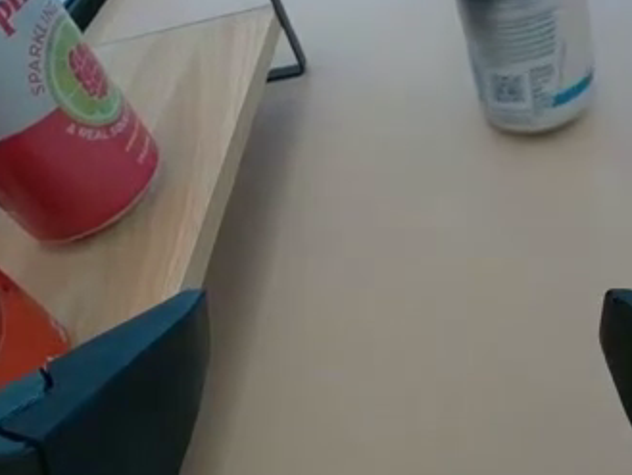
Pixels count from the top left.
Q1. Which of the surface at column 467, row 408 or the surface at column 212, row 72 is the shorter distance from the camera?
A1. The surface at column 467, row 408

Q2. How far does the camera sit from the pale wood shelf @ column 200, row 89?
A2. 323 millimeters

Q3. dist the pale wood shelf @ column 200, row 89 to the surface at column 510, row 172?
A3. 161 millimeters

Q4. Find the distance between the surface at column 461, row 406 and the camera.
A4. 214 millimeters

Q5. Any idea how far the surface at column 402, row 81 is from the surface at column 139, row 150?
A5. 161 millimeters

